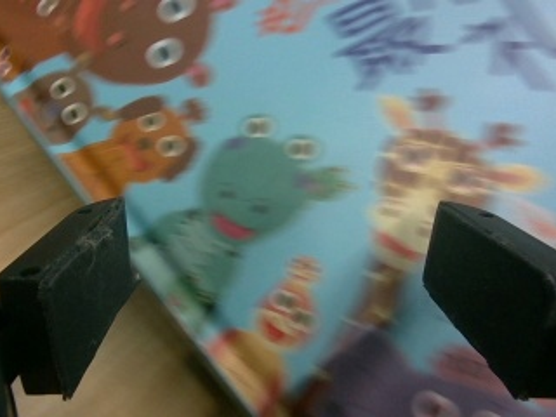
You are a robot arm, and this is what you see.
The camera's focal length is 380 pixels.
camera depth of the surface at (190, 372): 129 mm.
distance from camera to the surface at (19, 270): 62 mm.
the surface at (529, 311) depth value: 65 mm.
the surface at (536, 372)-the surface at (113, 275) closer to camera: The surface at (536, 372).
